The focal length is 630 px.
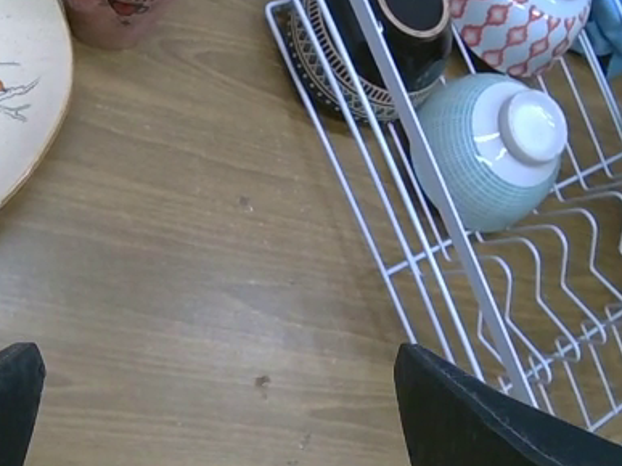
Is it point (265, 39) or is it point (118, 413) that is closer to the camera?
point (118, 413)

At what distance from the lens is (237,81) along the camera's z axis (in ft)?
1.362

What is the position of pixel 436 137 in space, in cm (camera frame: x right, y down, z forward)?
(8.1, -6.2, 42.9)

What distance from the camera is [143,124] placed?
1.241ft

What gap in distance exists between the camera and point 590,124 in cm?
56.4

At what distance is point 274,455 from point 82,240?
0.564ft

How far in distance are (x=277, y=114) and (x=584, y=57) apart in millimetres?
307

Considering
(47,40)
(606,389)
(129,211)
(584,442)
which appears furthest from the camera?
(606,389)

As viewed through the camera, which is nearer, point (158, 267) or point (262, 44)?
point (158, 267)

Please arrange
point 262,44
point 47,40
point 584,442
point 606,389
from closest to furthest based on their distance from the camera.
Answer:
point 584,442
point 47,40
point 262,44
point 606,389

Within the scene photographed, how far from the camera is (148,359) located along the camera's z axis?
35.0 centimetres

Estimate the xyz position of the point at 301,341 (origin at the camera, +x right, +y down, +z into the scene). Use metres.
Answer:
(-0.007, 0.069, 0.398)

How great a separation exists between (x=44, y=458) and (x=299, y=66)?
0.917 ft

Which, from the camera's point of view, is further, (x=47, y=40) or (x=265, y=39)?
(x=265, y=39)

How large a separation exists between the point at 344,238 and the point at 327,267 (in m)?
0.025

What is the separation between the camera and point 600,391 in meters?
0.513

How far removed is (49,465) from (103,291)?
0.322 ft

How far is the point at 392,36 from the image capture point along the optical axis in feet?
1.256

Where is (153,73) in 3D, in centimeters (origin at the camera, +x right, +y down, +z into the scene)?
(-9.8, -9.9, 38.8)

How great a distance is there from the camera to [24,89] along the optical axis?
0.316m

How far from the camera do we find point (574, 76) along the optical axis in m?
0.567

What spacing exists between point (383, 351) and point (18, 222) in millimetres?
244

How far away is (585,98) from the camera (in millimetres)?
569
